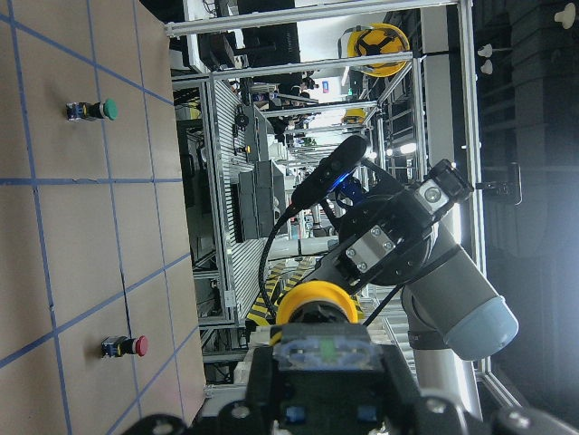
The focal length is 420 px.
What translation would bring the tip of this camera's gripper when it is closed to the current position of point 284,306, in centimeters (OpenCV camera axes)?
(-1.6, -1.6, 3.7)

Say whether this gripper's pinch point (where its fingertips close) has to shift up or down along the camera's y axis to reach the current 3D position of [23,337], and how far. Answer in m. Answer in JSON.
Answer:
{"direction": "down", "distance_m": 0.111}

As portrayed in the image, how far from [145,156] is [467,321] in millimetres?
892

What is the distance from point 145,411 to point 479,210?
117.1 cm

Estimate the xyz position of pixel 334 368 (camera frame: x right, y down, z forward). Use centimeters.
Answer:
(1.3, 4.6, 12.9)

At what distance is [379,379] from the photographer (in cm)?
12.6

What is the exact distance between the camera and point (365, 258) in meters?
0.285

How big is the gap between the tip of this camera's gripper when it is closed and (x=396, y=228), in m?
0.144

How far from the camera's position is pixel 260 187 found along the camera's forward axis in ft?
7.155

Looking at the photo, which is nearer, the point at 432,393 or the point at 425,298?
the point at 432,393

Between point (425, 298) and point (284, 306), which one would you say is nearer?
point (284, 306)

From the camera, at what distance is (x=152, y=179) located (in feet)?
3.632

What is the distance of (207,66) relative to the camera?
1.954 meters

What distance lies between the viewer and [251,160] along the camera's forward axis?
2575 mm

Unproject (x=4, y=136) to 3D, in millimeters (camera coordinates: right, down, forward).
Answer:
(-406, -117, 590)

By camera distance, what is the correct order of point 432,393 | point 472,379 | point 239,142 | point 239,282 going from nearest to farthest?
point 432,393, point 472,379, point 239,282, point 239,142

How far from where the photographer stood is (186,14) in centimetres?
174.2

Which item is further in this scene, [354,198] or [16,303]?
[16,303]

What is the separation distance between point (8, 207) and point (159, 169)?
1.939 feet

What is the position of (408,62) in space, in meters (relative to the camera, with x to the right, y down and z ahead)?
(0.530, -0.714, 1.909)

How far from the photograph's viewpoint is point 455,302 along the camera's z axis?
427 millimetres

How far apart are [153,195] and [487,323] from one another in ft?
2.959

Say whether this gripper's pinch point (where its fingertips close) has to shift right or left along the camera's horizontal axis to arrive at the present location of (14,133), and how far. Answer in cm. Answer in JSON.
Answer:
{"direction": "left", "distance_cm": 41.7}

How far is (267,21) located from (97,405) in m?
1.102

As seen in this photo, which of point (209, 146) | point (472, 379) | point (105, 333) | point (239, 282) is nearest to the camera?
point (472, 379)

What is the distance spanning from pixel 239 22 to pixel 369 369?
1.322 meters

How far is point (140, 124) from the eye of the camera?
1.061 m
